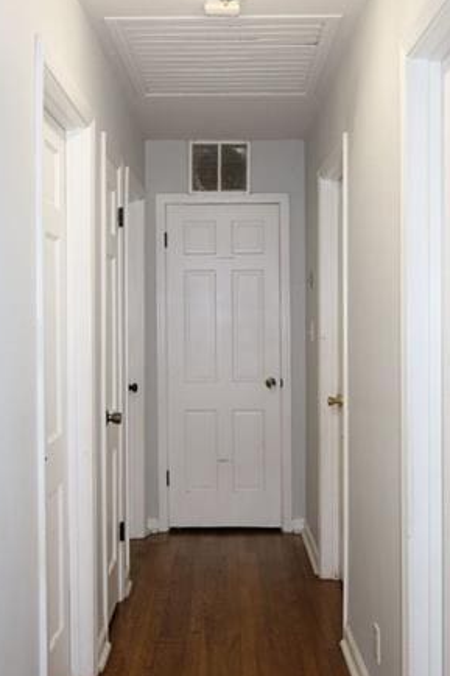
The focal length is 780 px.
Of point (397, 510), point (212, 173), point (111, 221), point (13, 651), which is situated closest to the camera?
point (13, 651)

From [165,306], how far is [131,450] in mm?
916

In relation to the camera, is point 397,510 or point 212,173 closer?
point 397,510

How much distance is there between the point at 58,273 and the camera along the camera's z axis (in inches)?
107

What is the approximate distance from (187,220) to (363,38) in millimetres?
2261

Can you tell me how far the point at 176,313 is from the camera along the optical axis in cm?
489

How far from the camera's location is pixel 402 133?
84.5 inches

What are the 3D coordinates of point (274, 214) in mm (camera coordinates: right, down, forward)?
(308, -771, 4869)

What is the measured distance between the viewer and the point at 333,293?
396 cm

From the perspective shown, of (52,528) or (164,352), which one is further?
(164,352)

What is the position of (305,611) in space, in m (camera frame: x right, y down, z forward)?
(0.37, 1.24, 3.62)

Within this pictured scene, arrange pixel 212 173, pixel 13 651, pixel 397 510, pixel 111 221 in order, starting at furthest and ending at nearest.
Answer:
pixel 212 173, pixel 111 221, pixel 397 510, pixel 13 651

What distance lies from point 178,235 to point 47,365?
2.44 m

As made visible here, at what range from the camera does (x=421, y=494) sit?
2.11 meters

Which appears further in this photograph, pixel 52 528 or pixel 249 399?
pixel 249 399

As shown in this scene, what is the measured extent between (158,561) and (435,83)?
3.09 metres

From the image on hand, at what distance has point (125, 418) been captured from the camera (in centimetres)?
391

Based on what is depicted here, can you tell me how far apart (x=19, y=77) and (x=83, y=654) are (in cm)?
208

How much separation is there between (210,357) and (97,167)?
213 cm

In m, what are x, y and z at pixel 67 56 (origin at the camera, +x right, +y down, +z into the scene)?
(-0.49, -0.88, 2.43)

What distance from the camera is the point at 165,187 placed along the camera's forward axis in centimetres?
482

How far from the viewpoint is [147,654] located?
3.17 m

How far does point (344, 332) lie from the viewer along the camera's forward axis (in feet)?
10.5
